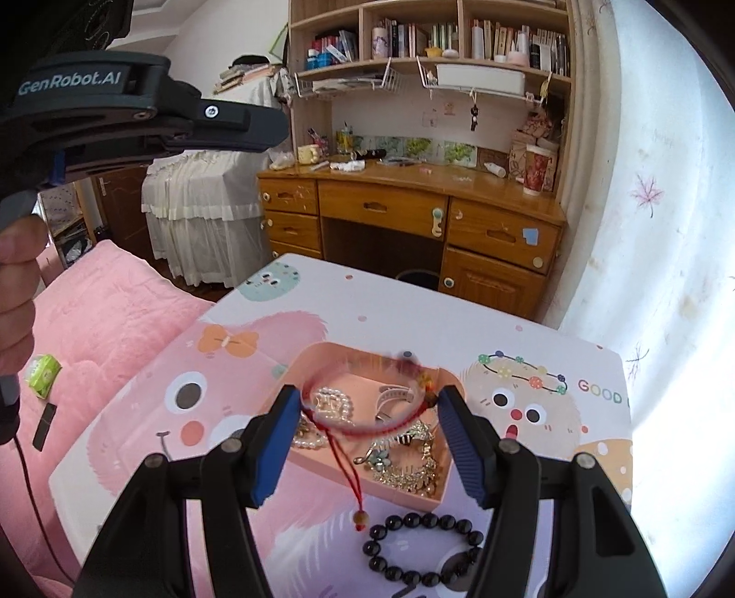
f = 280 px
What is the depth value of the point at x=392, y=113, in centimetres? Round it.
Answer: roughly 110 centimetres
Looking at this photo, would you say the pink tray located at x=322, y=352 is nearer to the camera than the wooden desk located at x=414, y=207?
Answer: yes
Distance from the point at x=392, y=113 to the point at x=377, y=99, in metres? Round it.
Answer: roughly 0.11 metres
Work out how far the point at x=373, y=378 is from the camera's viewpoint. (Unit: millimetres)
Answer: roughly 315 millimetres
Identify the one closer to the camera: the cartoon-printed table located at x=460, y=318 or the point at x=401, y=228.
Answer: the cartoon-printed table located at x=460, y=318
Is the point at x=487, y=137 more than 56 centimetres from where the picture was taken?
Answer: yes
